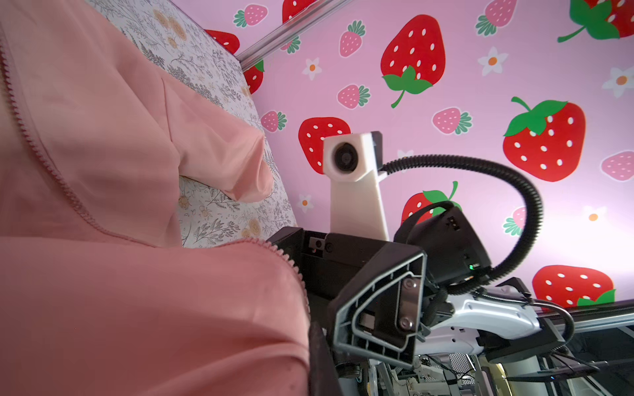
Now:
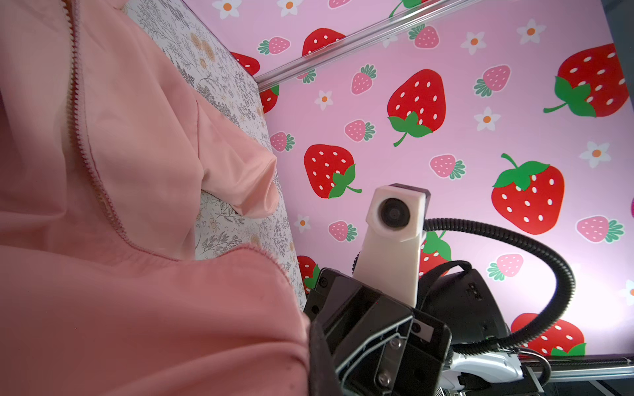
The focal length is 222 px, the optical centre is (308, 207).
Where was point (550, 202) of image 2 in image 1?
[570, 143]
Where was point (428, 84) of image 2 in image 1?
[423, 32]
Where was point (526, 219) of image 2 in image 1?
[543, 166]
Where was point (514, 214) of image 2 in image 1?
[529, 163]
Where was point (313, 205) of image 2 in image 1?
[314, 183]
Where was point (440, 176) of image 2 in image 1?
[445, 133]
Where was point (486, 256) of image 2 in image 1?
[502, 212]
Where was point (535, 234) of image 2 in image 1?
[552, 181]
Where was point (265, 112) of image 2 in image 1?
[252, 92]
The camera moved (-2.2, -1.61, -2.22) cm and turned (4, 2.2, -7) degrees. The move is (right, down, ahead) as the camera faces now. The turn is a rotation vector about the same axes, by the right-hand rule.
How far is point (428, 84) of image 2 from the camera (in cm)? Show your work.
Same point in image 1: (423, 32)
Lens distortion: small, but non-square pixels can throw off triangulation
Depth by eye ≈ 67.0 cm
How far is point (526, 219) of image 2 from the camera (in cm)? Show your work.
Same point in image 1: (543, 166)
Lens distortion: small
Without the rotation = (543, 166) rotated by (-4, -2.2, 7) degrees = (526, 210)
Shift in y = 210 - 219 = -9 px, too small to triangulate
Depth by eye ≈ 62.1 cm
